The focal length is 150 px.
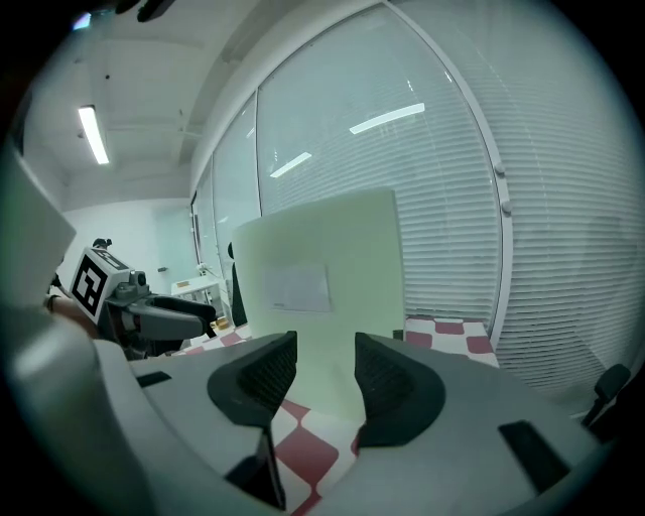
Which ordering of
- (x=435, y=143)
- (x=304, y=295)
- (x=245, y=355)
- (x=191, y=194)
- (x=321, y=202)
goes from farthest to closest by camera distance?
1. (x=191, y=194)
2. (x=435, y=143)
3. (x=304, y=295)
4. (x=321, y=202)
5. (x=245, y=355)

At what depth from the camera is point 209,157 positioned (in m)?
1.566

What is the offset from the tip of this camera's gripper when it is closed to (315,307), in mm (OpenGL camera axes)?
(-2, -8, -69)

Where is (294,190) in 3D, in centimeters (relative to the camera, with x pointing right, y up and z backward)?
(-14.7, 33.6, -72.9)

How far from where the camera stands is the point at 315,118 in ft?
1.904

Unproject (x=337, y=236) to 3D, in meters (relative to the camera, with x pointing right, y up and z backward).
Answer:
(0.014, 0.021, -0.155)

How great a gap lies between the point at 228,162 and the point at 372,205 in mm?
1665

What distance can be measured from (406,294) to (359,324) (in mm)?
427

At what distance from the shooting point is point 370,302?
150 millimetres

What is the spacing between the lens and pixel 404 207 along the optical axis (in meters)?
0.456

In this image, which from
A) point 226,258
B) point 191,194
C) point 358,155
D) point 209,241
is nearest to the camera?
point 358,155

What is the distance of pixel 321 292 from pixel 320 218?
0.272ft

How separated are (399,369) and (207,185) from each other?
2.559 m

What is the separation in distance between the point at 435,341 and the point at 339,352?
1.082ft

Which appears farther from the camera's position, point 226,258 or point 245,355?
point 226,258

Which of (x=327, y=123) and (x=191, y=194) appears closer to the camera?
(x=327, y=123)

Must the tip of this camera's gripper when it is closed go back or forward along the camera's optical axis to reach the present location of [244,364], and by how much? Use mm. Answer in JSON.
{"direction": "back", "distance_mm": 48}

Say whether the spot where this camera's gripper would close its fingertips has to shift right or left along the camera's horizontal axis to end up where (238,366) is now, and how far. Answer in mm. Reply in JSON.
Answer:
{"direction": "left", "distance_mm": 33}

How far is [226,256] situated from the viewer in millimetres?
1423

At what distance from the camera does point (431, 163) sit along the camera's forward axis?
0.374 m

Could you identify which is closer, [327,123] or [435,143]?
[435,143]

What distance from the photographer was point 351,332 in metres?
0.162

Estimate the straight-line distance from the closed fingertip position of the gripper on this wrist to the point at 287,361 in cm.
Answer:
3.0

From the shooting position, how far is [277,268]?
191 millimetres

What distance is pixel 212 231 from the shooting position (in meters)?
1.658

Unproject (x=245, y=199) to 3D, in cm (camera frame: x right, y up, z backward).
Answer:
(-58.5, 43.5, -102.5)

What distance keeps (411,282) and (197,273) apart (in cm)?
387.8
